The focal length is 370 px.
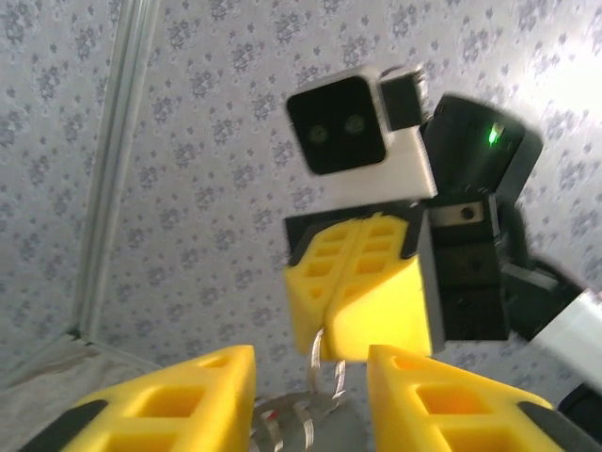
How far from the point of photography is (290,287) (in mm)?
128

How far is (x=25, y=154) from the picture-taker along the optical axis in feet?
1.696

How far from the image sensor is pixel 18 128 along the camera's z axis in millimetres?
490

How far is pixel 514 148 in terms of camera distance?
0.231 m

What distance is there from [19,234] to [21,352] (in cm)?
25.0

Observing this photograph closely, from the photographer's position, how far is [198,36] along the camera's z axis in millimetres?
618

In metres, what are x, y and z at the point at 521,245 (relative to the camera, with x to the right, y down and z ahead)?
(0.144, 0.012, 0.244)

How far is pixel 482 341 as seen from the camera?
0.164m

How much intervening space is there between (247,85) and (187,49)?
0.119m

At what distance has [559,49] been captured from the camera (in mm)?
554

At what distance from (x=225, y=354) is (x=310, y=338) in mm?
36

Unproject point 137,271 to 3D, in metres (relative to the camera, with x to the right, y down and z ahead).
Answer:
(-0.346, 0.093, 0.758)

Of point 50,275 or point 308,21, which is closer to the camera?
point 308,21

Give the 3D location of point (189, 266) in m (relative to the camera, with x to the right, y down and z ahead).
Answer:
(-0.233, 0.079, 0.739)

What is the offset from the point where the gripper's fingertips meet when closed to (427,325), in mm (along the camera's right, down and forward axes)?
(38, -3, 27)

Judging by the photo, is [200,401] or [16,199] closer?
[200,401]

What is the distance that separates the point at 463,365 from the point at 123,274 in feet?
2.316

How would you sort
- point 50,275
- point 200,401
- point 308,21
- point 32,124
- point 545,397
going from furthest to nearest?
point 545,397, point 50,275, point 308,21, point 32,124, point 200,401

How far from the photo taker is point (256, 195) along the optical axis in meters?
0.681

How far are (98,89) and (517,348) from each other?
2.876ft

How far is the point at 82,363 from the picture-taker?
69.4 centimetres

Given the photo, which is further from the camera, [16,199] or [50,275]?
[50,275]

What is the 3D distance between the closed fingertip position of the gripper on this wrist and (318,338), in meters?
0.014

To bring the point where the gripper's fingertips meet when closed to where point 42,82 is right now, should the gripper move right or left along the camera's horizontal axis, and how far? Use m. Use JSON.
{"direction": "left", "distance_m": 0.361}

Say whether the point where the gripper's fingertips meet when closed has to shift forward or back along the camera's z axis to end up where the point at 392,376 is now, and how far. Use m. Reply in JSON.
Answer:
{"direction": "back", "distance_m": 0.019}

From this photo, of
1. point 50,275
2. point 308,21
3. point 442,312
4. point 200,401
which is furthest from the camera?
point 50,275

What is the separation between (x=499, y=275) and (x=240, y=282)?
24.32 inches
